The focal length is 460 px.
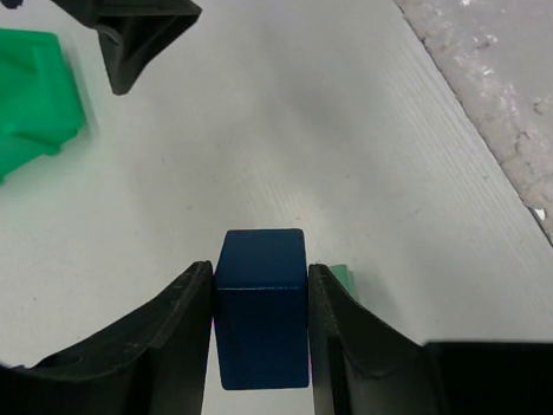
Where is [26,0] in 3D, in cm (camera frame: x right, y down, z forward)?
(-31.3, -25.9, 58.4)

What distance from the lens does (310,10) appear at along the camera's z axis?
1.499ft

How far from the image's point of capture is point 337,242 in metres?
0.41

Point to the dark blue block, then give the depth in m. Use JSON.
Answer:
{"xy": [264, 309], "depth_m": 0.143}

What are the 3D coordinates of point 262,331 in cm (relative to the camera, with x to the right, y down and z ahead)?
(-0.4, 4.0, 14.7)

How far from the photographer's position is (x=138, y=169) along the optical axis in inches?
19.34

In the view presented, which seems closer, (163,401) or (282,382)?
(163,401)

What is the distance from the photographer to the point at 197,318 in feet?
0.40

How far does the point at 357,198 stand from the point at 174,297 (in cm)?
31.4

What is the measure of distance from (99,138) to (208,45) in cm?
15.8

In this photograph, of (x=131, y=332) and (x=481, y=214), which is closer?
(x=131, y=332)

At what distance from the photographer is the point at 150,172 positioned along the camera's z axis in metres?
0.49

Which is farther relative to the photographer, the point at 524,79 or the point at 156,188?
the point at 156,188

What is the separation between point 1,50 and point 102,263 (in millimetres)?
257

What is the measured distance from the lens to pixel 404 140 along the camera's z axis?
407mm

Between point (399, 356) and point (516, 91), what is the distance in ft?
1.23

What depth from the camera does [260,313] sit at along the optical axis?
0.472ft

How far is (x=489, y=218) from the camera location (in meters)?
0.37
